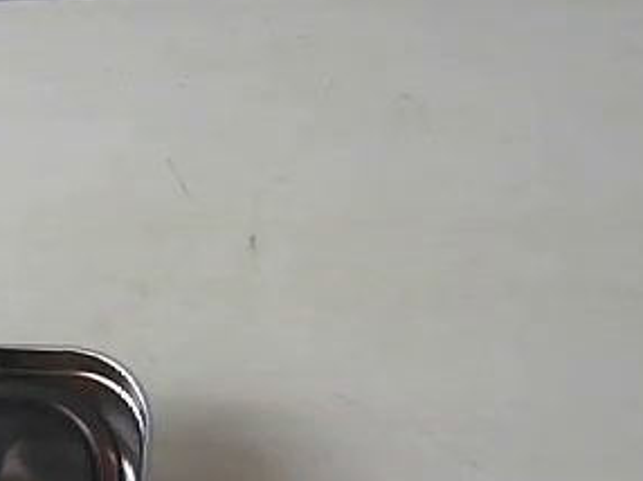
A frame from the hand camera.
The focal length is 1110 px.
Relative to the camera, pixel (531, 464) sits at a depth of 47.2 centimetres.
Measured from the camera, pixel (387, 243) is 53.9 centimetres away.
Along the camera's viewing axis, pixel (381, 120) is 58.6 centimetres out.
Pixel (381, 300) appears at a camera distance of 52.0 centimetres.
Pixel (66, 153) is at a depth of 57.6 centimetres.
